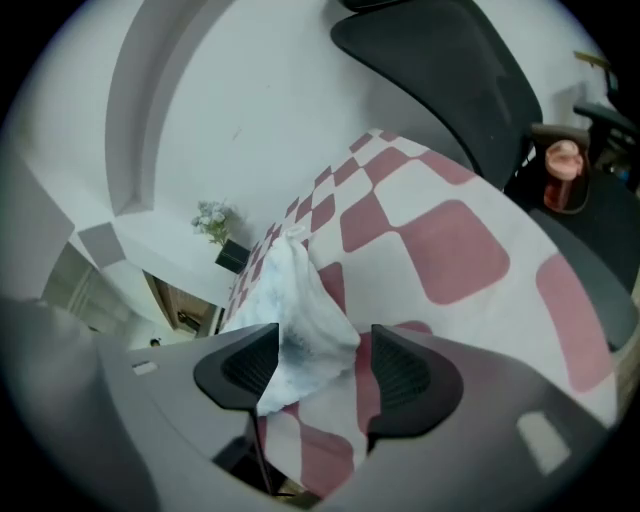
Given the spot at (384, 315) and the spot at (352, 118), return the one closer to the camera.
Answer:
the spot at (384, 315)
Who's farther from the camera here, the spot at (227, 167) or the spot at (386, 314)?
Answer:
the spot at (227, 167)
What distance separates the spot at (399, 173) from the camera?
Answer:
17.1 cm
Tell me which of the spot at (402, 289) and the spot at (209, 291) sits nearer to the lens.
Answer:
the spot at (402, 289)
